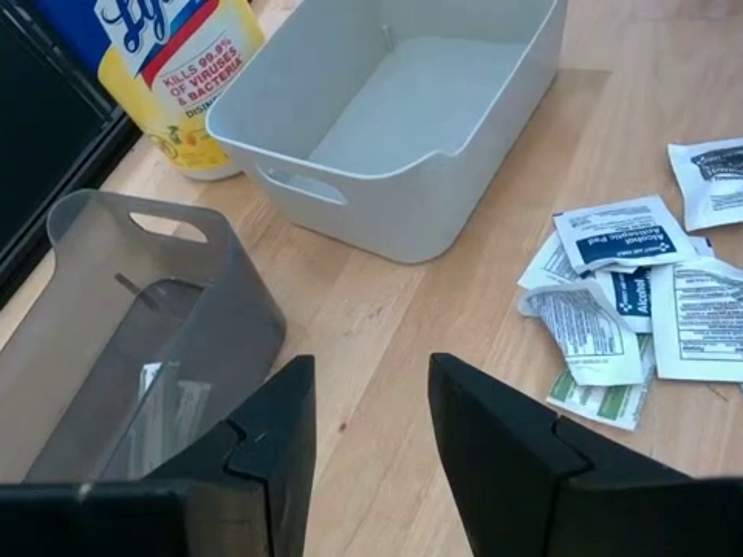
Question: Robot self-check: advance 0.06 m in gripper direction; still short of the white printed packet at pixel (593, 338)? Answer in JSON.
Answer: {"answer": true}

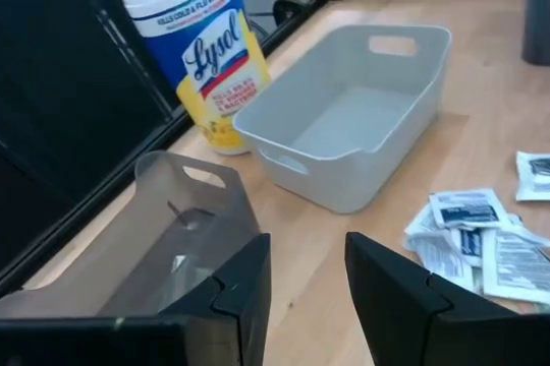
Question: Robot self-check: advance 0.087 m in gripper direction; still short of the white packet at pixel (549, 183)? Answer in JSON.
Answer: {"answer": true}

